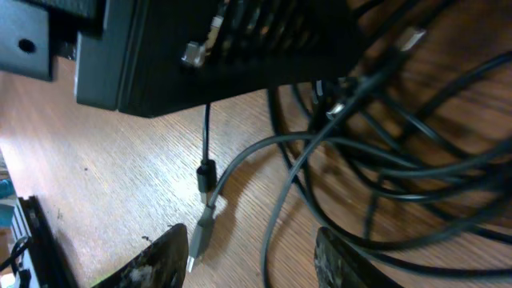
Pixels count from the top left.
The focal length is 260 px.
[INFO] distance, fingertips to the plug at x=202, y=236: 8.3 cm
